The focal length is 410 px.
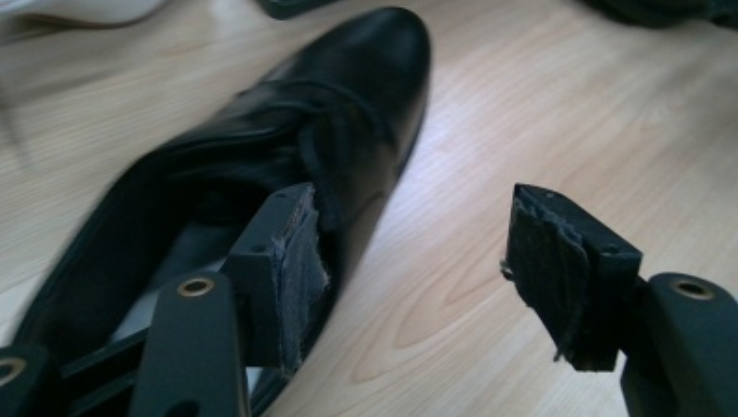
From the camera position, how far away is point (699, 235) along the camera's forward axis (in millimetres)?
293

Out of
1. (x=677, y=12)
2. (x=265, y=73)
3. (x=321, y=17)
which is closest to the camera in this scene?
(x=265, y=73)

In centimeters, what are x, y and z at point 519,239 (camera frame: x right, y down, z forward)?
(3.7, 0.8, 9.9)

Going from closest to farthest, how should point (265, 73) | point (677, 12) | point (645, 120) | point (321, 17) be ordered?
1. point (265, 73)
2. point (321, 17)
3. point (645, 120)
4. point (677, 12)

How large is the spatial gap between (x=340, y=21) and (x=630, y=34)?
0.281 m

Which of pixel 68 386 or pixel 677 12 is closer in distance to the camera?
pixel 68 386

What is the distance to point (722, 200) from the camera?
31.4 cm

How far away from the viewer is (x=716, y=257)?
28.9 centimetres

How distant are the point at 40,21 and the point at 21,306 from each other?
6.64 inches

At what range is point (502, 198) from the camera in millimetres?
265

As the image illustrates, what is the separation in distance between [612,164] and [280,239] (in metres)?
0.303

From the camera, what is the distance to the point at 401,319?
0.714 feet

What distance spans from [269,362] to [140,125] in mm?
201

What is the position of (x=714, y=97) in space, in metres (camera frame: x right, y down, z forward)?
(0.319, -0.102, 0.367)

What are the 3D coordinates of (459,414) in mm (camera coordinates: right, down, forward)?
(46, 105, 205)

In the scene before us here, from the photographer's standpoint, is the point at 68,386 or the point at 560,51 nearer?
the point at 68,386

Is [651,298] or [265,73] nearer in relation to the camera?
[651,298]

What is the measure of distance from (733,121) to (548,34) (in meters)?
0.188

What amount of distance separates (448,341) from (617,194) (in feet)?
0.578

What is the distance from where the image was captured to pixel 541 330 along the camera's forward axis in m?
0.234

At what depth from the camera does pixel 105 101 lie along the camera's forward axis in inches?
8.98

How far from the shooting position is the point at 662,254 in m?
0.278

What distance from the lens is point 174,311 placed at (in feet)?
0.210
